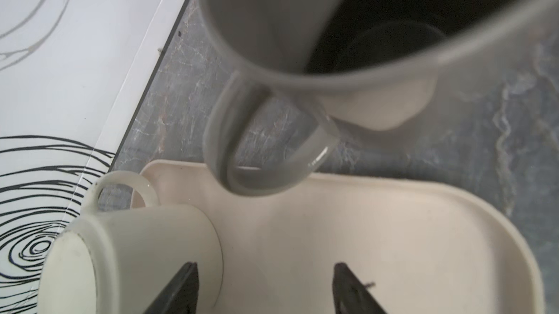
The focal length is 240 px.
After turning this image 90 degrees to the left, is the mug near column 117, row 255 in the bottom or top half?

bottom

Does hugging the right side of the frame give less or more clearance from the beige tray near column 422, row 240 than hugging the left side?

less

